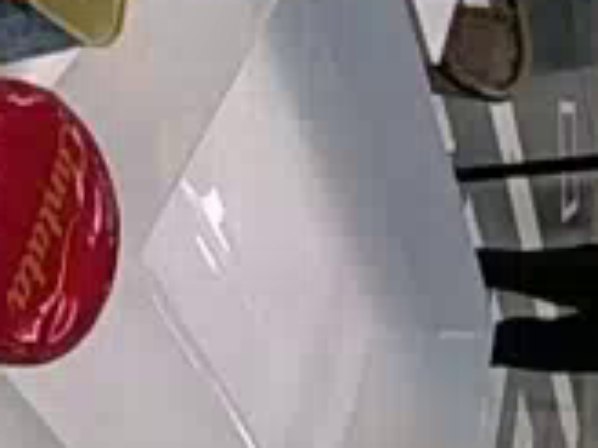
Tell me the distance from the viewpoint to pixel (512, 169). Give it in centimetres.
217 centimetres

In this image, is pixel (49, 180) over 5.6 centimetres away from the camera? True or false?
true

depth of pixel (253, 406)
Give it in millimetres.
432 millimetres

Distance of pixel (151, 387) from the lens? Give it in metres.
0.23 metres

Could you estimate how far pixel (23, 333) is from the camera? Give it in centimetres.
9 centimetres

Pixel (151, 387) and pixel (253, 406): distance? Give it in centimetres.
21 centimetres

